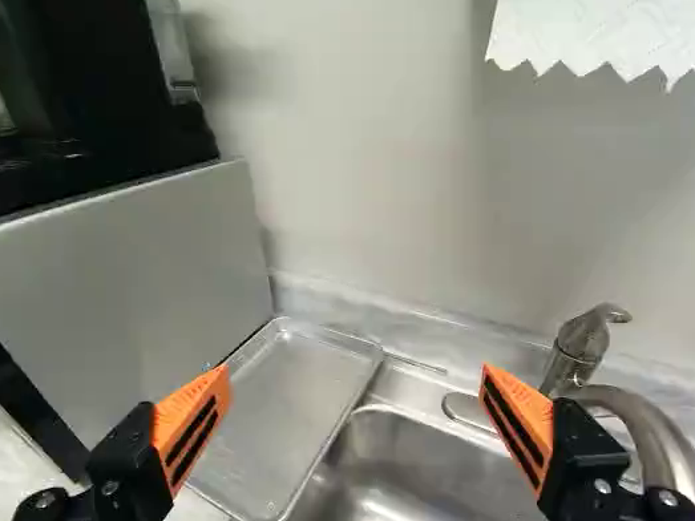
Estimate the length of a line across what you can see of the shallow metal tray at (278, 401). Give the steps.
True span ≈ 30.8 cm
Edge pixels: (216, 504), (324, 328)
Apparent span = sqrt((324 - 216)^2 + (504 - 328)^2) = 206 px
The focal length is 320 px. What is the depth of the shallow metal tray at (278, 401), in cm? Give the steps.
Depth = focal length * true span / apparent span = 320 * 30.8 / 206 = 47.8 cm
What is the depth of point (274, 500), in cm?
35.9
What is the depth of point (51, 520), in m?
0.093
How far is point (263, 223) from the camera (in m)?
0.592
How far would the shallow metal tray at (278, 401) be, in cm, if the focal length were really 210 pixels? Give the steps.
Depth = focal length * true span / apparent span = 210 * 30.8 / 206 = 31.4 cm
